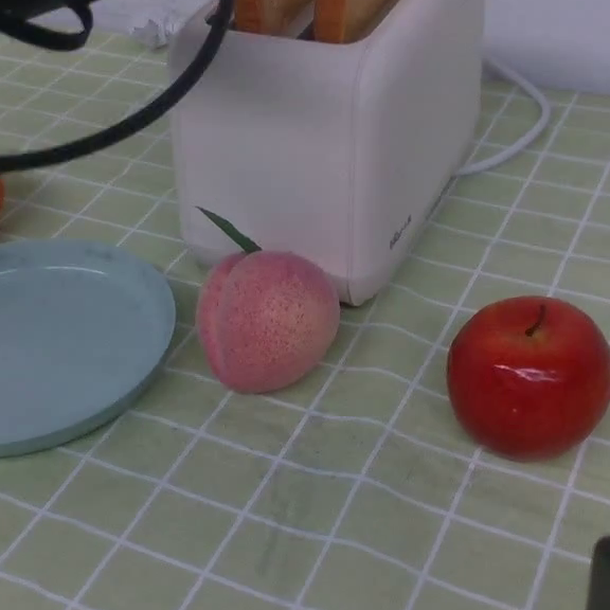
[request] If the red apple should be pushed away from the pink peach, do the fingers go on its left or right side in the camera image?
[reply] left
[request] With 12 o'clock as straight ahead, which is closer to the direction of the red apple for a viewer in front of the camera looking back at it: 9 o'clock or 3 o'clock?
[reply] 9 o'clock
